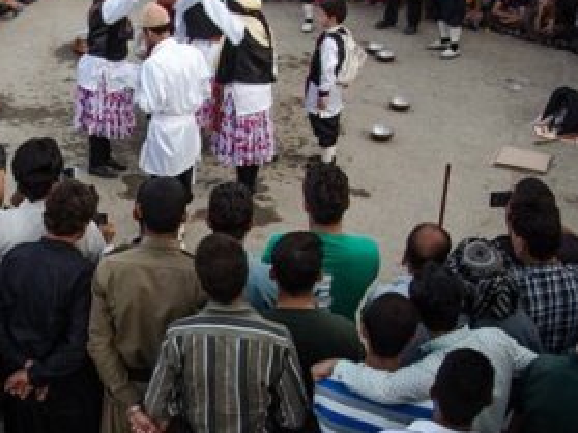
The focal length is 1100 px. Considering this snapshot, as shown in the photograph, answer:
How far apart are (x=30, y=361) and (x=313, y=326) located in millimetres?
1239

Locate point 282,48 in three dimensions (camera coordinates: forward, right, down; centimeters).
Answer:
(1234, -8, -187)

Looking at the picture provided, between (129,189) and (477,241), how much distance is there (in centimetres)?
438

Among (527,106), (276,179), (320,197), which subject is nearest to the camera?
(320,197)

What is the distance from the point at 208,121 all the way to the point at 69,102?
235 centimetres

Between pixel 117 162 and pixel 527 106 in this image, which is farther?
pixel 527 106

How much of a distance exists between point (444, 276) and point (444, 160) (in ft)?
18.3

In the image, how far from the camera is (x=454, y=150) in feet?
32.5

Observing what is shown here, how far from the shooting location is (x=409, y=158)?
9688 millimetres

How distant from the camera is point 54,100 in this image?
10580 mm

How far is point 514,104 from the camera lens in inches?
432

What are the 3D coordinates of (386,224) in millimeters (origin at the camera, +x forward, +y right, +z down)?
(8541, 723, 63)

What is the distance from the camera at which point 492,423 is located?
166 inches

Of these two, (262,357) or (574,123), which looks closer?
(262,357)

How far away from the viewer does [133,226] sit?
26.9 ft

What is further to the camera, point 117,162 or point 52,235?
point 117,162

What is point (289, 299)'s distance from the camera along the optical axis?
4293 millimetres

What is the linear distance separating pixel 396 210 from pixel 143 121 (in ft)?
8.45

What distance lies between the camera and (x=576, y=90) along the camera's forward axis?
11.4 metres

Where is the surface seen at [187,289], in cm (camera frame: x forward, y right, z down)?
(438, -41, 29)

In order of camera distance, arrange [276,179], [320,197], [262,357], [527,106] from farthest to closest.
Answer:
[527,106]
[276,179]
[320,197]
[262,357]

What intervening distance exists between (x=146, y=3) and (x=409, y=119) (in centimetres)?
293

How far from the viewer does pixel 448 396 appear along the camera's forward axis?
3.47 metres
